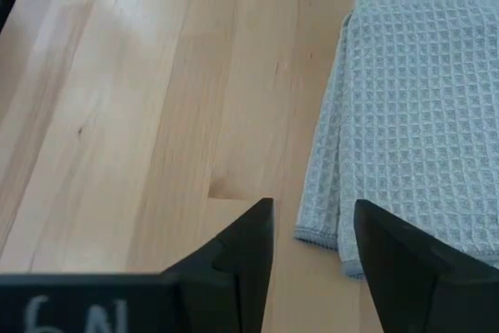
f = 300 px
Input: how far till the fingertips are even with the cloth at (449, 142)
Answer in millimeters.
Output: 79 mm.
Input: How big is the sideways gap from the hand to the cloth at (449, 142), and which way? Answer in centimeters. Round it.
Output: 8 cm to the right.
